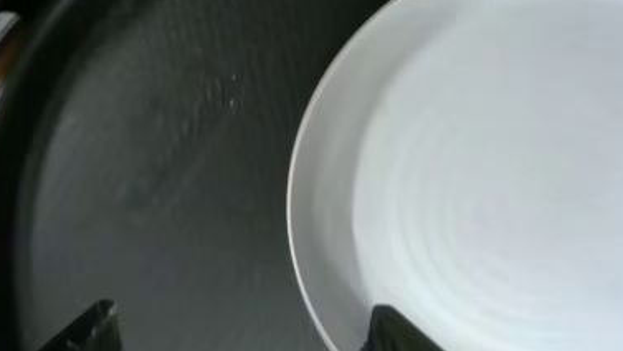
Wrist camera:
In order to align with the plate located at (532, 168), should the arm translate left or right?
right
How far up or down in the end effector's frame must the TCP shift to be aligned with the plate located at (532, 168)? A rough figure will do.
down 23 millimeters
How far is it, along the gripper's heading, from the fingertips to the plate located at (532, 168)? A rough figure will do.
104 millimeters
